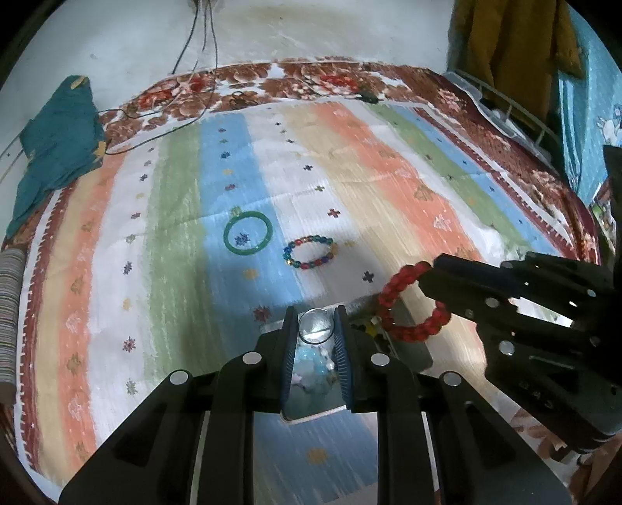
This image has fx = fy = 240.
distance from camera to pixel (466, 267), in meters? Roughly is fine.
Approximately 0.12 m.

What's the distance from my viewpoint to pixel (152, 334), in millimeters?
Approximately 232 mm.

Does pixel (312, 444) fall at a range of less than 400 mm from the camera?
Yes.

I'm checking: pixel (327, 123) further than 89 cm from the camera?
No.

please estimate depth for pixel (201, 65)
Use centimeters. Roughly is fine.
Approximately 61 cm.

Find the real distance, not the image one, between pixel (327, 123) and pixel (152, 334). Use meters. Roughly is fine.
Approximately 0.58 m.

